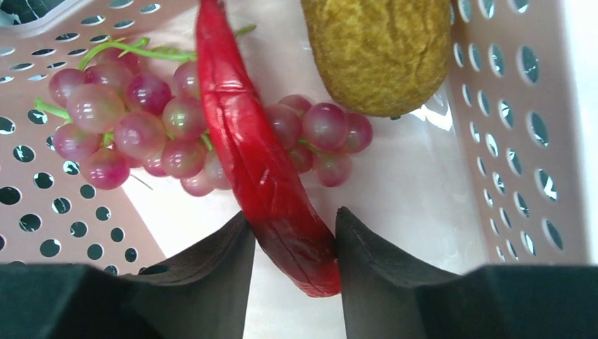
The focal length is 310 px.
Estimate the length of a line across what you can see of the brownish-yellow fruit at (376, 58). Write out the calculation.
Physical size ≈ 3.9 cm
Edge pixels: (314, 58), (449, 58)
Size in pixels = 449 − 314 = 135 px
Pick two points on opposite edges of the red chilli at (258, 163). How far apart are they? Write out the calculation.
Physical size ≈ 11.4 cm
Edge pixels: (196, 31), (322, 297)
Size in pixels = √((322 − 196)² + (297 − 31)²) = 294 px
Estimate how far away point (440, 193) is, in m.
0.149
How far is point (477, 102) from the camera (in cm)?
10.2
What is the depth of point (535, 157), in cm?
7.5
